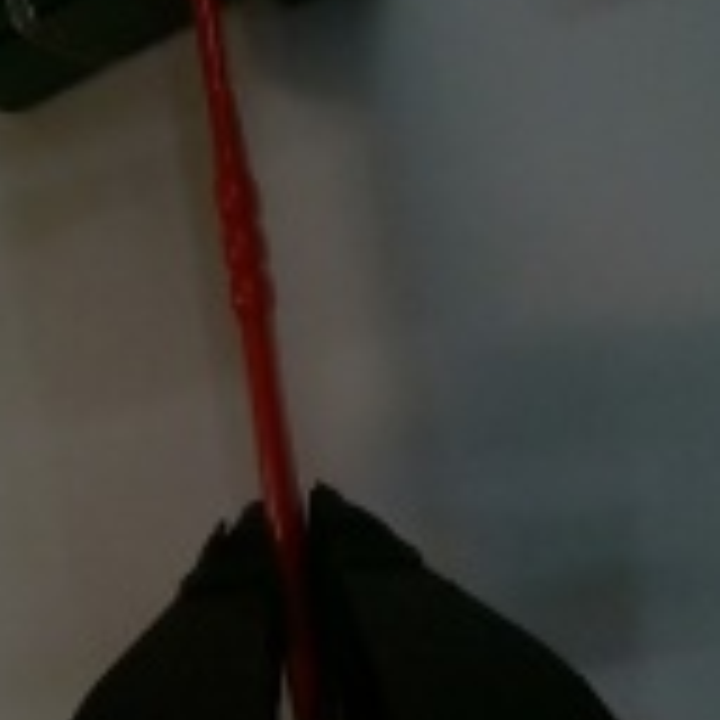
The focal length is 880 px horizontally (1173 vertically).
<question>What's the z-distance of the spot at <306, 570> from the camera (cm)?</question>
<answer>11.8 centimetres</answer>
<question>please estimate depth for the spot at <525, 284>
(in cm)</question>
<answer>15.4 centimetres</answer>
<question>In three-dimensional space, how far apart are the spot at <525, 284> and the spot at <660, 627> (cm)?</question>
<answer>5.1 centimetres</answer>
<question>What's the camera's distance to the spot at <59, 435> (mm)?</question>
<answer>165 millimetres</answer>
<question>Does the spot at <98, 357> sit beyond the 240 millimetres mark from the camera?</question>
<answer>no</answer>
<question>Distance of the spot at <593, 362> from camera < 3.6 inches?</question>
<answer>no</answer>
